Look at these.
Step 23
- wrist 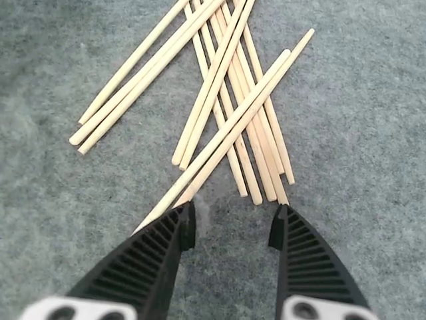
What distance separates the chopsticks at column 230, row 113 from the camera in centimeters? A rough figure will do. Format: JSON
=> {"answer_cm": 20}
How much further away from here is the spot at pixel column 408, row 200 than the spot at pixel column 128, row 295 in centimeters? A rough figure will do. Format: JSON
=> {"answer_cm": 12}
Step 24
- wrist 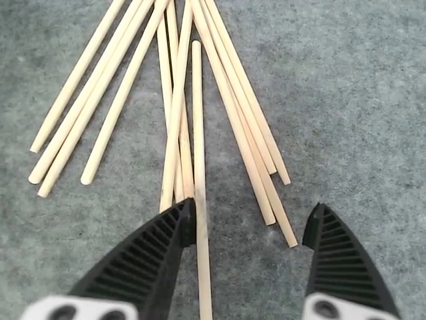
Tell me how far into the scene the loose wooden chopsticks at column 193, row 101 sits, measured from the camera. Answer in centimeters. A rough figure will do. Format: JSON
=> {"answer_cm": 18}
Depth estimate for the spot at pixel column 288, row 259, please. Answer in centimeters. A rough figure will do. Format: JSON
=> {"answer_cm": 15}
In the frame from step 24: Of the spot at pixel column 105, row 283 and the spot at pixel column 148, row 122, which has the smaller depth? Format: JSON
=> {"answer": "spot at pixel column 105, row 283"}
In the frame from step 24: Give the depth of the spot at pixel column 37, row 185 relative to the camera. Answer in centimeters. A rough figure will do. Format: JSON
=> {"answer_cm": 16}
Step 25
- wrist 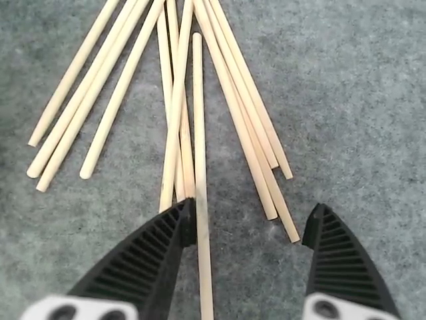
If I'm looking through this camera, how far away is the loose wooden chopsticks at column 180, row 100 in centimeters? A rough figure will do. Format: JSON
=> {"answer_cm": 17}
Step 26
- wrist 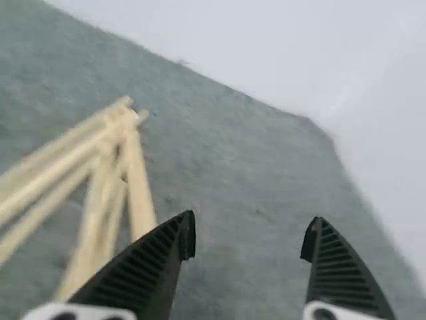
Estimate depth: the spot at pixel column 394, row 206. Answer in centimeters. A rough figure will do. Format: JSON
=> {"answer_cm": 44}
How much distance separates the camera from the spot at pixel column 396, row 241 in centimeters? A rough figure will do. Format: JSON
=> {"answer_cm": 42}
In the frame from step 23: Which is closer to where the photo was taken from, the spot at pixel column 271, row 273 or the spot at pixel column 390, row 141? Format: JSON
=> {"answer": "spot at pixel column 271, row 273"}
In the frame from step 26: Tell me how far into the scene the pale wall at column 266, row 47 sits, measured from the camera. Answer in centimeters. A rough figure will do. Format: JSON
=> {"answer_cm": 50}
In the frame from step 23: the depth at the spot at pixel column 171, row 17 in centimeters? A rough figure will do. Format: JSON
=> {"answer_cm": 22}
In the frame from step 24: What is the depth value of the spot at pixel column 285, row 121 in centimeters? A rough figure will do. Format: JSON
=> {"answer_cm": 18}
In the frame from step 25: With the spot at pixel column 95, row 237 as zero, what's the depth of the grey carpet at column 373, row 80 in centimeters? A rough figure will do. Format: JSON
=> {"answer_cm": 3}
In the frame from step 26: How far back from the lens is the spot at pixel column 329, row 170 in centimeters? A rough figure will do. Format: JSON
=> {"answer_cm": 47}
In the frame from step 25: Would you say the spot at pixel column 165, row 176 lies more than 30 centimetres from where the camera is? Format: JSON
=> {"answer": false}
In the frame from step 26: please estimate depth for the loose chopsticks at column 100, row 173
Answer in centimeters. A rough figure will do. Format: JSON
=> {"answer_cm": 26}
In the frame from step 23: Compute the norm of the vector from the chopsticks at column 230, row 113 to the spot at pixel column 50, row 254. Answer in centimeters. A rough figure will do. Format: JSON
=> {"answer_cm": 13}
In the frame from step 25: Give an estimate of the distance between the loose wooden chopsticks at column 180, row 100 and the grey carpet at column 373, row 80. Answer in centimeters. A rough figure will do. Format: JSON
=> {"answer_cm": 12}
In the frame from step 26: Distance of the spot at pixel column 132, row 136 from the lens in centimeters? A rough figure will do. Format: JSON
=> {"answer_cm": 30}
